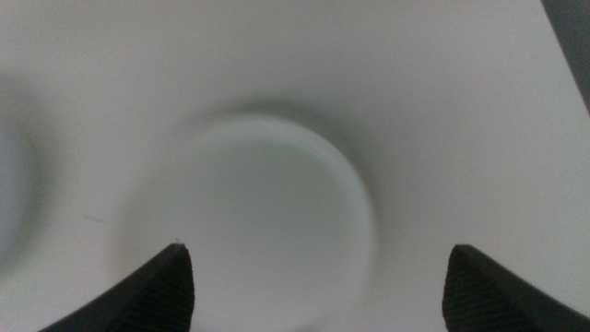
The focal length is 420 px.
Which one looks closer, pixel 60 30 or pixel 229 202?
pixel 229 202

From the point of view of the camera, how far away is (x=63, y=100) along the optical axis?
366 millimetres

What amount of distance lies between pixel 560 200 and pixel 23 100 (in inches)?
17.29

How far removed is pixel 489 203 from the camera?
0.294 m

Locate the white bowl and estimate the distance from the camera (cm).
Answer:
(258, 212), 31.5 cm

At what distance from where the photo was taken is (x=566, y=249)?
0.920 feet

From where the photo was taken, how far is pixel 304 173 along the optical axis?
316 millimetres

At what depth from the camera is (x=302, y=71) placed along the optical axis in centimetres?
33.9

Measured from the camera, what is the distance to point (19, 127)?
1.194ft

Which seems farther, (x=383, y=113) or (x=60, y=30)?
(x=60, y=30)

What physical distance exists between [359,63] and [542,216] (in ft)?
0.566

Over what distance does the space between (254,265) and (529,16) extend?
28.5 cm

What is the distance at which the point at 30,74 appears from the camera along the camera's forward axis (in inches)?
14.91

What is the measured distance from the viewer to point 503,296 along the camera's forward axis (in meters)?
0.088

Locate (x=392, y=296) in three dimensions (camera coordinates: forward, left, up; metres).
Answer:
(0.289, -0.071, -0.089)

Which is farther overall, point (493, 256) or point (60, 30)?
point (60, 30)

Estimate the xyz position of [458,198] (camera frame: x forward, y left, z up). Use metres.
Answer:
(0.298, -0.121, -0.022)

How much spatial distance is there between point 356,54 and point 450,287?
10.01 inches
